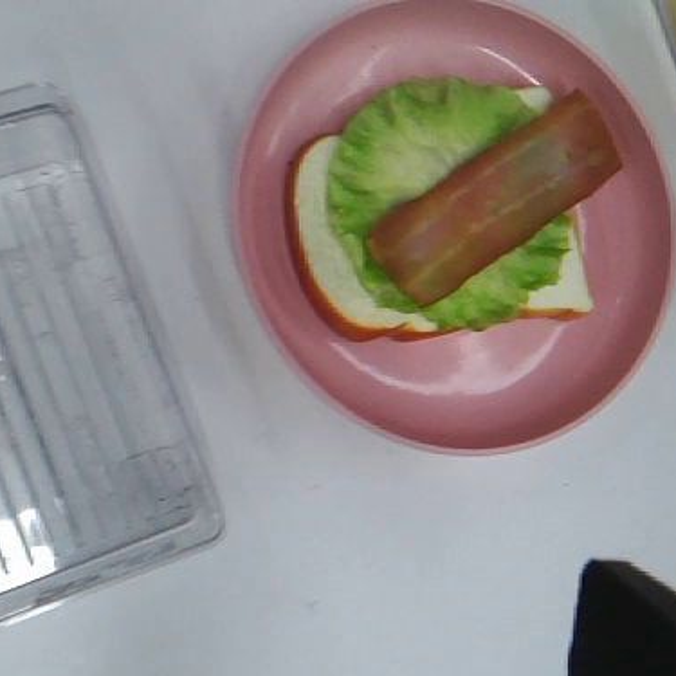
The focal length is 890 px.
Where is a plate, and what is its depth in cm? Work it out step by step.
Pixel: (509, 386)
Endpoints: (235, 226), (675, 226)
Span in pixels = 675 - 235 = 440 px
Real span: about 20.5 cm
Distance = focal length * real span / span in pixels = 890 * 20.5 / 440 = 41.5 cm
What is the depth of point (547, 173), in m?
0.403
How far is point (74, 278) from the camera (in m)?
0.400
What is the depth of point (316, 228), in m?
0.396
